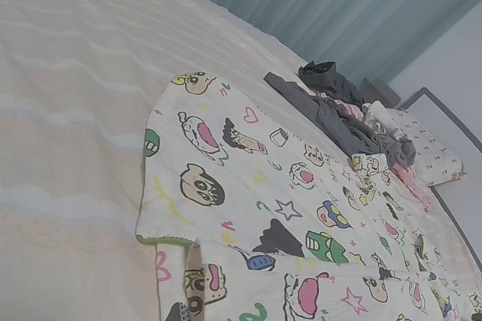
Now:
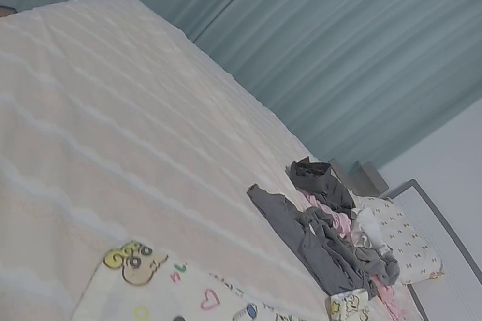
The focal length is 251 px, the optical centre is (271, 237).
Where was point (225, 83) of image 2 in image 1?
[223, 13]
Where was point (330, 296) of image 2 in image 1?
[350, 155]
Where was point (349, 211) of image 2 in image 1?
[360, 104]
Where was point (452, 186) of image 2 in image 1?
[464, 89]
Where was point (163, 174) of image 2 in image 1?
[196, 56]
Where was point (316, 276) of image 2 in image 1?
[335, 140]
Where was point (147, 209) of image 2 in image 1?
[191, 70]
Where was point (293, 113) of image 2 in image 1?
[293, 37]
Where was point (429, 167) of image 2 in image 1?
[438, 73]
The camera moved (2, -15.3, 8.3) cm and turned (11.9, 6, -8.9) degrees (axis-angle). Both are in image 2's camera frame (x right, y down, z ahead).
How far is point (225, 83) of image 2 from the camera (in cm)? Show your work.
Same point in image 1: (223, 13)
Lens distortion: too large to triangulate
Depth ≈ 81.4 cm
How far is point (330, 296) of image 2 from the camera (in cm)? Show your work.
Same point in image 1: (350, 155)
Lens distortion: small
Corrected for the turn = (350, 155) rotated by (-11.9, -6, 8.9) degrees = (326, 221)
Parallax in y = 221 − 296 = -75 px
Pixels from centre = 221 − 237 = -16 px
Depth = (focal length × move down − pixels from centre × move ahead) / parallax = (251 × (-15.3) − (-16) × 8.3) / (-75) = (-3840.3 − (-132.8)) / (-75) = -3707.5 / (-75) = 49.4 cm
